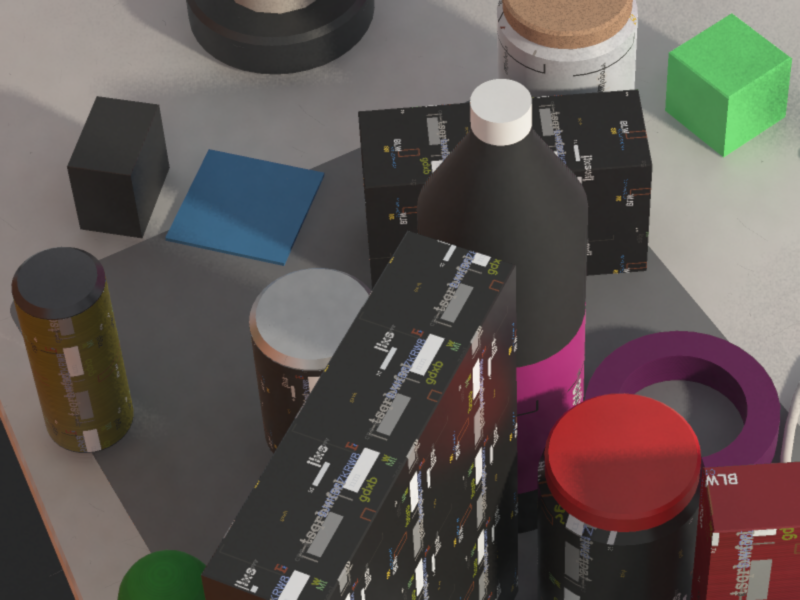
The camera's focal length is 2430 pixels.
<question>Which object lies further away from the lens, the cube near (727, 84) or the jar near (618, 502)?</question>
<answer>the cube</answer>
<question>Which object lies further away from the lens, the block near (118, 167) or point (428, 426)?</question>
<answer>the block near (118, 167)</answer>
<question>What depth does the camera see the can near (73, 348) at?</question>
<answer>~1.4 meters</answer>
<question>Find the depth of point (65, 424).</question>
<answer>~1.4 meters</answer>
<question>What's the distance from my viewpoint to point (515, 500)?</question>
<answer>~1.3 meters</answer>
<question>Give the depth of point (300, 363) relative to the camera.</question>
<answer>~1.3 meters</answer>
